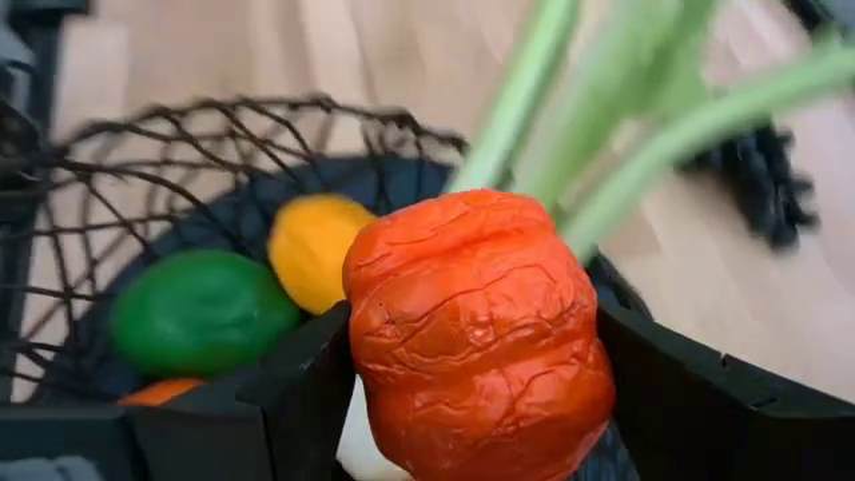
From the wrist camera view, how far is the red-orange mango at x=474, y=321 from the fingertips? Roughly is fine. Answer: 29 mm
